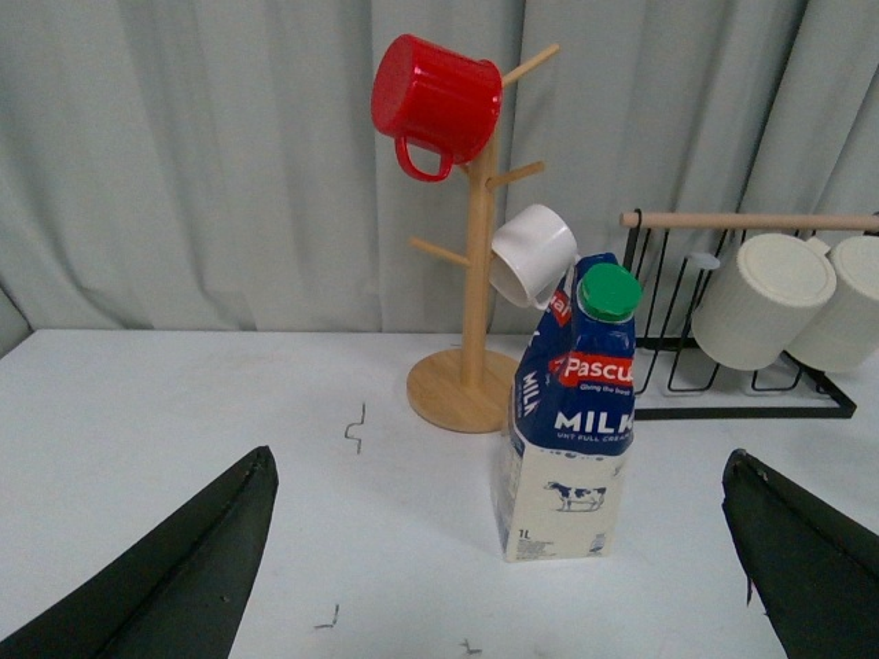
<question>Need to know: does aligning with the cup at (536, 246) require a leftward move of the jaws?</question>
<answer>Nope</answer>
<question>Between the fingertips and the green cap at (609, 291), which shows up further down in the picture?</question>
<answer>In the picture, the fingertips appear further down.</answer>
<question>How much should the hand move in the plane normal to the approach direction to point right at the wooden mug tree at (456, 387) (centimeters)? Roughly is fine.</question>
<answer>Move the gripper 1 centimeter right and 24 centimeters down.</answer>
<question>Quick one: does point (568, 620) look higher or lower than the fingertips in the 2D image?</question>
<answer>Point (568, 620) is lower in the 2D image.</answer>
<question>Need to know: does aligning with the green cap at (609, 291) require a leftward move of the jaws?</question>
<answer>Nope</answer>
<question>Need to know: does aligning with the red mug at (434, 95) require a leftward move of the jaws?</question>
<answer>Yep</answer>
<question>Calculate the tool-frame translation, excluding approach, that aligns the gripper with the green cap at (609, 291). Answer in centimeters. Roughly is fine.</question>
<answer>To line the gripper up with the green cap at (609, 291) in its own frame, it should move 8 centimeters right and 5 centimeters down.</answer>
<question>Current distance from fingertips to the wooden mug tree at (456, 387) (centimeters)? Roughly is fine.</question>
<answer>43 centimeters away.</answer>
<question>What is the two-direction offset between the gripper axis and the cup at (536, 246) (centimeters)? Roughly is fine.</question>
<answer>Aligning the claw with the cup at (536, 246) in gripper coordinates takes 7 centimeters right and 10 centimeters down.</answer>
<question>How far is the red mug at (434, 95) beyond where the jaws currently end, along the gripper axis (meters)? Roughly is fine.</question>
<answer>That'd be 0.31 meters.</answer>
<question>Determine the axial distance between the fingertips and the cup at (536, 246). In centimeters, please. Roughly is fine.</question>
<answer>Something like 37 centimeters.</answer>
